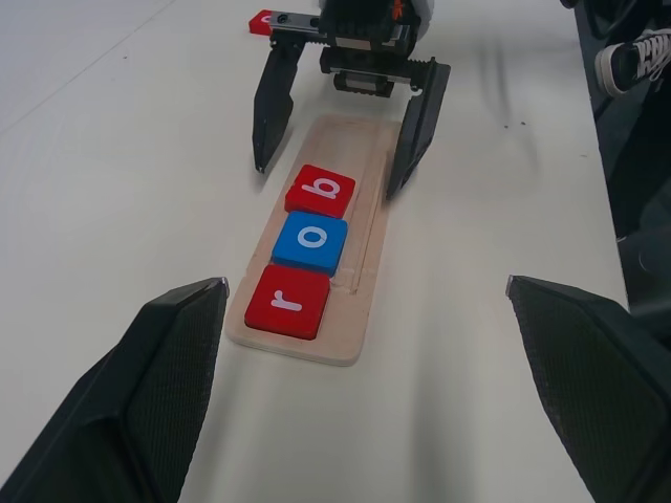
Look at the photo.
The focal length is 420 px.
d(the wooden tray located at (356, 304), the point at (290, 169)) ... 10 centimetres
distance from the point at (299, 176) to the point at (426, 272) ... 8 centimetres
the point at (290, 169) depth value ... 25 centimetres
